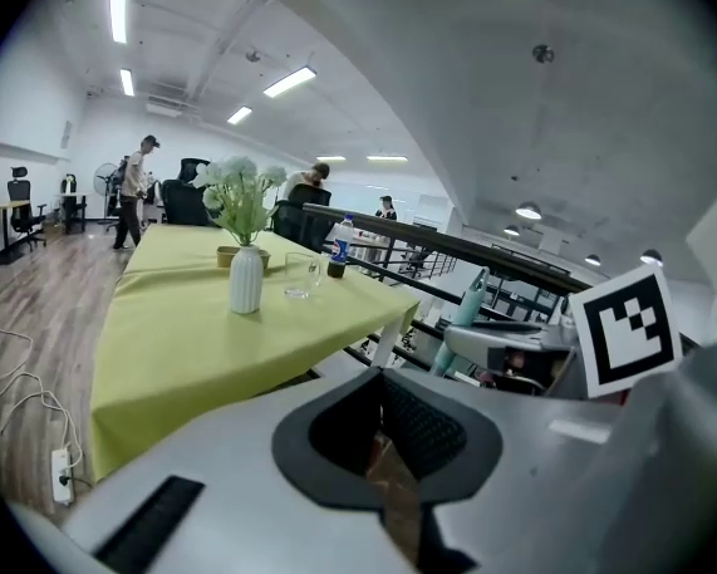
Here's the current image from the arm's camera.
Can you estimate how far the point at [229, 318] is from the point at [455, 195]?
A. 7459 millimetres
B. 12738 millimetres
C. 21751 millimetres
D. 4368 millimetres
D
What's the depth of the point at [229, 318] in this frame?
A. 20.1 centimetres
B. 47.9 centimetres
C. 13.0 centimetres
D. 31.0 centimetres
D
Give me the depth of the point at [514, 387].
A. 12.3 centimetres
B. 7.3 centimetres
A
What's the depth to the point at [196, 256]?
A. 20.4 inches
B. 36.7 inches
A
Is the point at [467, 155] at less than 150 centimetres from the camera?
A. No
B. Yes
A
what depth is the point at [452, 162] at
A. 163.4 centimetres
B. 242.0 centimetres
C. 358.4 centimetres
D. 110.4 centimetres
B
